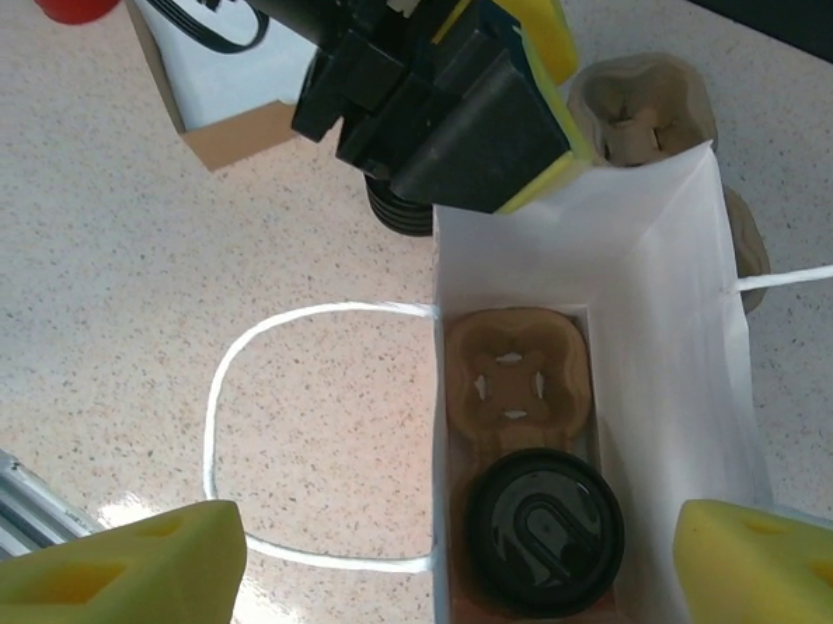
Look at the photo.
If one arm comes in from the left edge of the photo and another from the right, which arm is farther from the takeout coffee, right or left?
left
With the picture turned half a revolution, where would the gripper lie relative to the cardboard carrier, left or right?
right
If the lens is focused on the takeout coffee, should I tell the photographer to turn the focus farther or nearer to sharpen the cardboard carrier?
farther
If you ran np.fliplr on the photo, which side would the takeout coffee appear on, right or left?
left
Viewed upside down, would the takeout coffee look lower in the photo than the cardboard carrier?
no
